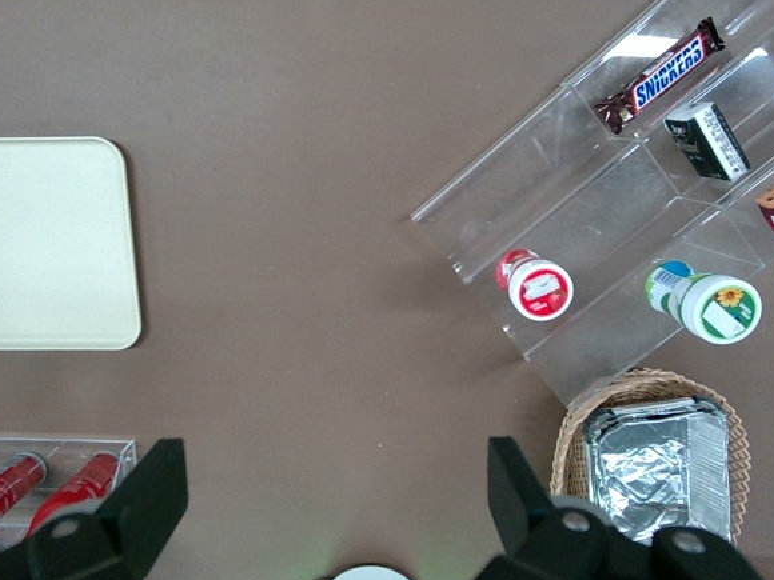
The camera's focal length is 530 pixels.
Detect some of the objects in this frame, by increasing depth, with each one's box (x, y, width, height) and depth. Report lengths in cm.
1. white red-lidded container: [496, 249, 78, 72], 42.2 cm
2. clear plastic bin: [414, 91, 211, 192], 59.2 cm
3. wicker basket: [550, 368, 200, 176], 62.0 cm

